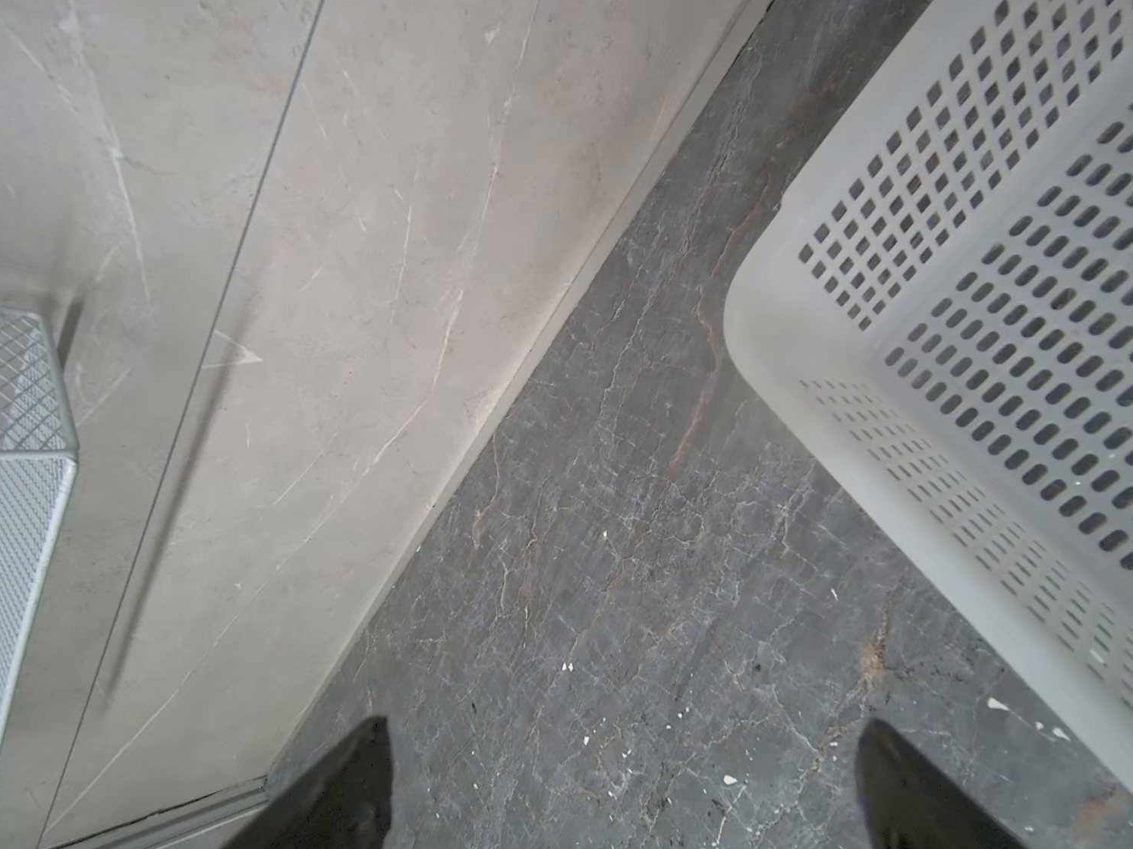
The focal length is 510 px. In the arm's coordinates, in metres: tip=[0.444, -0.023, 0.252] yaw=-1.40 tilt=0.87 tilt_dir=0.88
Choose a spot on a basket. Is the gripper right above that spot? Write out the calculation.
Basket: pixel (797, 310)
Where the gripper would land: (886, 604)
Offset right in the picture ~ -0.015 m
Offset up in the picture ~ 0.137 m
Picture right, in the arm's axes = (cos(yaw), sin(yaw)) = (cos(-1.40), sin(-1.40)) = (0.170, -0.985)
Picture up, in the arm's axes = (-sin(yaw), cos(yaw)) = (0.985, 0.170)
Move = offset right * picture right + offset up * picture up = -0.015 * (0.170, -0.985) + 0.137 * (0.985, 0.170) = (0.132, 0.038) m
New position = tip + move = (0.444, -0.023) + (0.132, 0.038) = (0.576, 0.015) m
Length of the move = sqrt(0.132**2 + 0.038**2) = 0.137 m
Lined up (within 0.02 m)? 0.137 >= 0.02, so no
